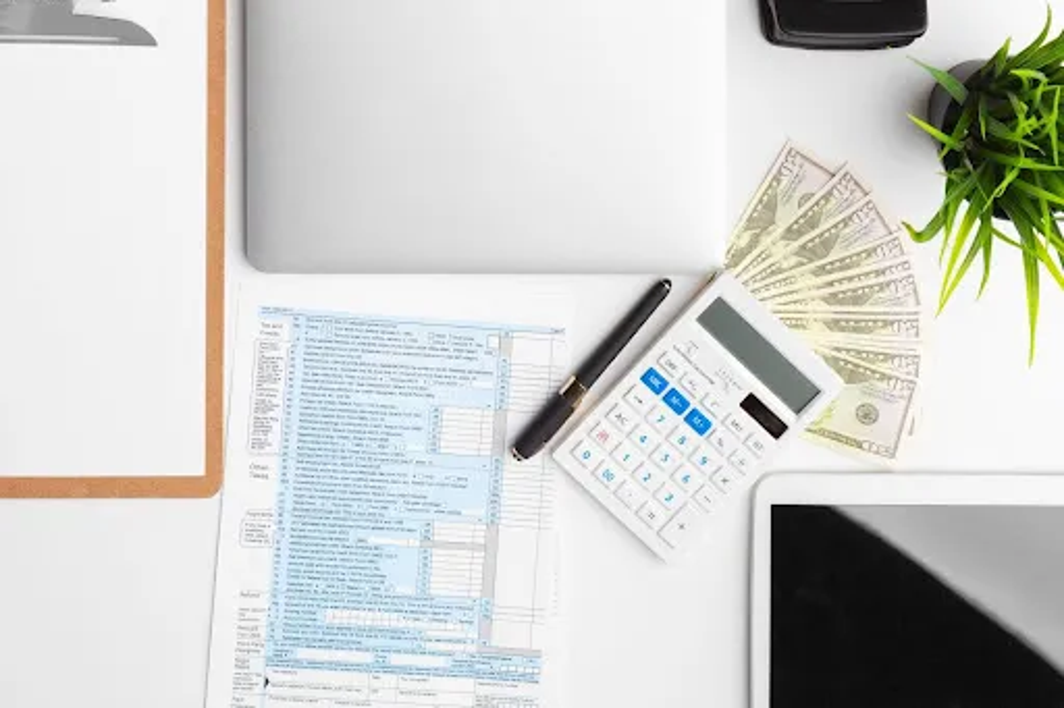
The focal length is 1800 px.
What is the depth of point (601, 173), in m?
1.028
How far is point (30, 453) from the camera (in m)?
1.089
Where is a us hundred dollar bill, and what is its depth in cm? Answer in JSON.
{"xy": [826, 241], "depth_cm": 111.3}
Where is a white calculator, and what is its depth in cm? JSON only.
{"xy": [697, 416], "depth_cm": 110.4}
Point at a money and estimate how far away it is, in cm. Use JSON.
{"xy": [840, 300], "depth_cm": 111.4}
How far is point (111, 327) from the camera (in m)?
1.086
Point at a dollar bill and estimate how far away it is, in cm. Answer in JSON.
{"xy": [836, 264], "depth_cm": 111.2}
